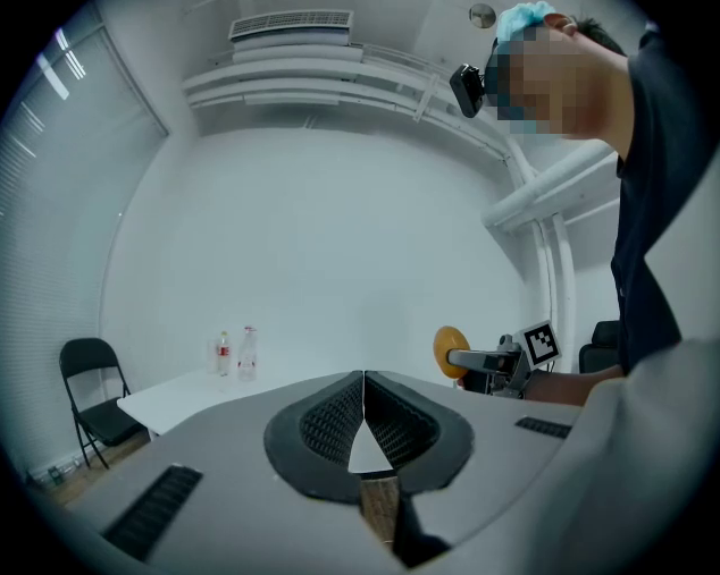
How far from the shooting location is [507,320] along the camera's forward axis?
1182 millimetres

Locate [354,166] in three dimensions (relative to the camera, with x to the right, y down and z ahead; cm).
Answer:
(-4.2, -94.0, 116.0)

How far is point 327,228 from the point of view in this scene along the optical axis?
104.1 cm

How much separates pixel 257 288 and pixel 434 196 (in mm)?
1455

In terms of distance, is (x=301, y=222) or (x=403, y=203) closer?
(x=301, y=222)

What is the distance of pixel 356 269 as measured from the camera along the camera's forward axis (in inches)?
40.47

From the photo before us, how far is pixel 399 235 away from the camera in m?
1.117

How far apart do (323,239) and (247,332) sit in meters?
0.710

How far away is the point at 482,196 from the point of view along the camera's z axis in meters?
1.361

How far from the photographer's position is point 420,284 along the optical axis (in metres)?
1.086

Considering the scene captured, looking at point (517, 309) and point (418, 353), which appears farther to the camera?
point (517, 309)

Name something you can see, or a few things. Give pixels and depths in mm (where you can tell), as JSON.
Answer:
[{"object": "chair", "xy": [88, 358]}, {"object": "bottles", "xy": [248, 360], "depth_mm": 794}, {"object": "food", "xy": [449, 345], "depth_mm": 271}]

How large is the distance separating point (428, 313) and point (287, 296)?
34.51 inches

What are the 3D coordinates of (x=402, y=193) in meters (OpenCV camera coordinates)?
(0.322, -0.719, 1.185)

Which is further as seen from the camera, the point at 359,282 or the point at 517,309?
the point at 517,309

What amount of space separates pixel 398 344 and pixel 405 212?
2.991 ft

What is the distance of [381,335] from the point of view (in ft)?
3.244

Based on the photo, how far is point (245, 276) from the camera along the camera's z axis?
2.996 feet
